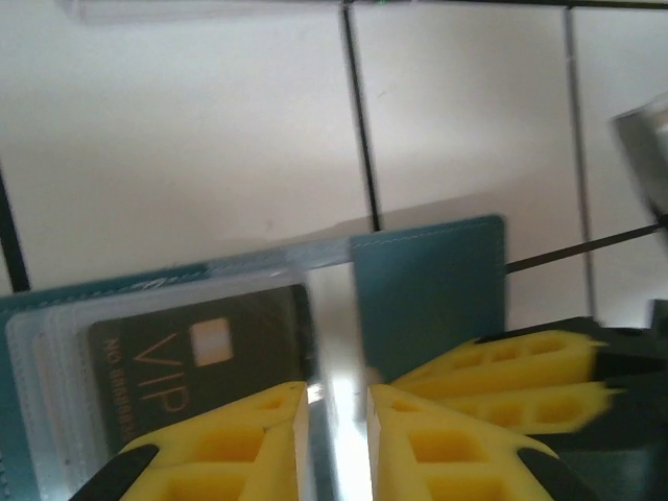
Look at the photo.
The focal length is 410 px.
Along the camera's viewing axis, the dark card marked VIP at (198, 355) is 0.11 m out.
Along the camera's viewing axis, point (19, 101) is 0.10 m out.
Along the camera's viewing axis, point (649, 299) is 0.20 m out.
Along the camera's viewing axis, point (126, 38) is 0.11 m out.
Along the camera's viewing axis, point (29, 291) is 0.10 m out.
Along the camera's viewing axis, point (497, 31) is 0.15 m out.
